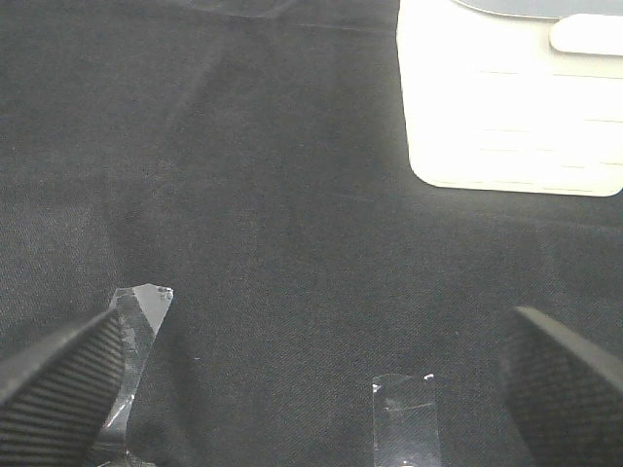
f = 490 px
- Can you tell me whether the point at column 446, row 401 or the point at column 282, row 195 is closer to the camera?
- Going with the point at column 446, row 401.
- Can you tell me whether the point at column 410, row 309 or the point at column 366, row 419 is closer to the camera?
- Going with the point at column 366, row 419.
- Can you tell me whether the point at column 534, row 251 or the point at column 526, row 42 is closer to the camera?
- Going with the point at column 526, row 42.
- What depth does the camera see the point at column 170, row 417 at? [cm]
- It's roughly 33.9 cm from the lens.
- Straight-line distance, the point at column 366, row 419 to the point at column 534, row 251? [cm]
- The distance is about 21.8 cm.
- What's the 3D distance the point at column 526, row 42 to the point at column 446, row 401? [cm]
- It comes to 26.6 cm.
